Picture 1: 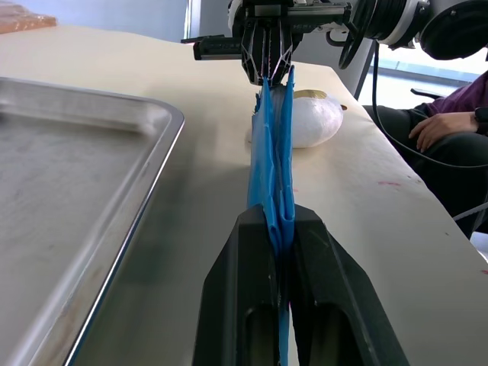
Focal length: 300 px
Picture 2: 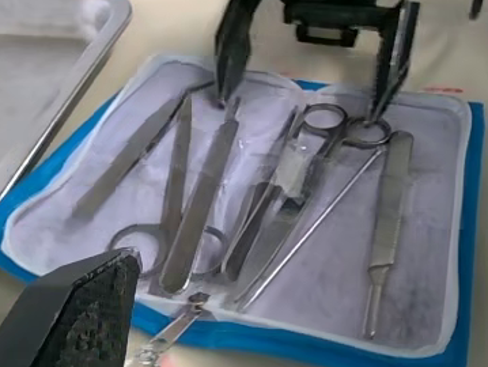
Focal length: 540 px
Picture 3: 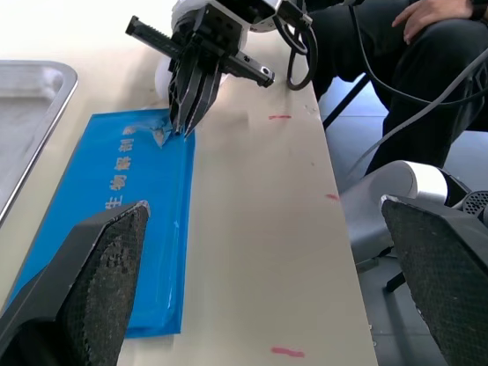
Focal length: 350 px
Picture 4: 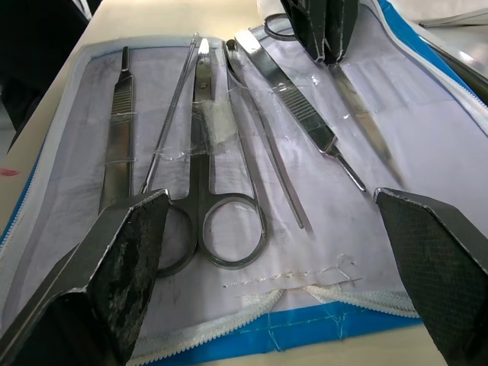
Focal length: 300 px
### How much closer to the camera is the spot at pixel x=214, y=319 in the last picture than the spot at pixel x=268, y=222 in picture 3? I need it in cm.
14.3

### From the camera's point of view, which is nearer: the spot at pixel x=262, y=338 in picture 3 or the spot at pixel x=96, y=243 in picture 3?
spot at pixel x=96, y=243 in picture 3

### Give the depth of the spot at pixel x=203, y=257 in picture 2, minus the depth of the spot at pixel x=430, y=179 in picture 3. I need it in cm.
-21.2

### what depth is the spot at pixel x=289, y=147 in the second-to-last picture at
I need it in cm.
27.4

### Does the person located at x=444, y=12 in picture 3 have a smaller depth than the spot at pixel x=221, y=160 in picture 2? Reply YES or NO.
NO

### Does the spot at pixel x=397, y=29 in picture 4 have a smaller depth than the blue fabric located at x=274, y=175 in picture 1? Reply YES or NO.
NO

